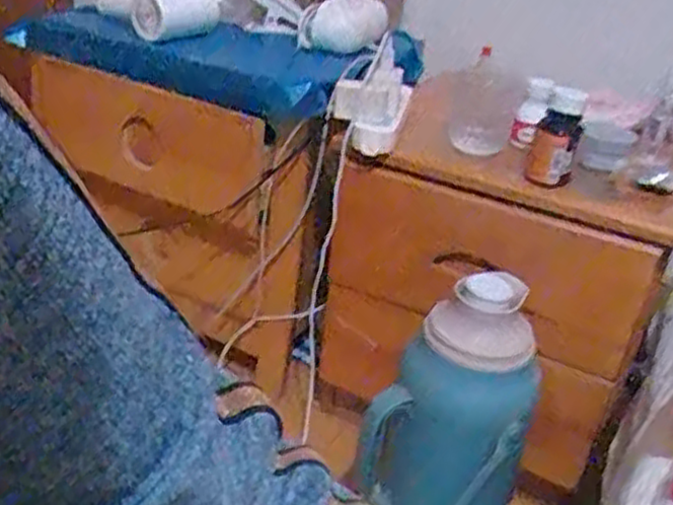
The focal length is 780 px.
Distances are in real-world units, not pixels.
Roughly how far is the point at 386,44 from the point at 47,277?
30.12 inches

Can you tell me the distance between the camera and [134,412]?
26.1 centimetres

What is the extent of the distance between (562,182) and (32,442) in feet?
2.381

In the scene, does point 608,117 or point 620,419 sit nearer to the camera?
point 620,419

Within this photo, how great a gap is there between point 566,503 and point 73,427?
865 millimetres

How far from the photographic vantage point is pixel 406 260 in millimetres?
940

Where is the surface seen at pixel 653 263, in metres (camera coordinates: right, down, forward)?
(0.331, 0.011, 0.826)

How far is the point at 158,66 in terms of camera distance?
1.092 m

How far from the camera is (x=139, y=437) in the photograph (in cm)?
26.3

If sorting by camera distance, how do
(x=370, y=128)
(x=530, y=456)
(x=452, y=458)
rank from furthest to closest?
(x=530, y=456) > (x=370, y=128) > (x=452, y=458)

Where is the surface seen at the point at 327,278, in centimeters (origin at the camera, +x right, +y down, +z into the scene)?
(-1.2, 3.4, 103.5)

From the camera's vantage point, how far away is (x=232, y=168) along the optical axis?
1.070 metres

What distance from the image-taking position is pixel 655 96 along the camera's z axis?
103.3cm

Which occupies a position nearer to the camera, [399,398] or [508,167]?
[399,398]

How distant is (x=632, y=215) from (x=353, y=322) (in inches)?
14.94

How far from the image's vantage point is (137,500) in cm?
26.9

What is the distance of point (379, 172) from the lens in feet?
2.998

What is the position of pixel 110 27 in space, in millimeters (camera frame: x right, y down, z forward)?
(-326, -324, 1111)

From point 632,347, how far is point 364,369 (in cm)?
34.2

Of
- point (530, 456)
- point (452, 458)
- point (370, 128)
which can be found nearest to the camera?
point (452, 458)

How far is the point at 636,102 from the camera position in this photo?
1.095 m

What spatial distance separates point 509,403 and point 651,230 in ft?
0.763

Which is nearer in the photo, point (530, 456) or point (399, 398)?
point (399, 398)
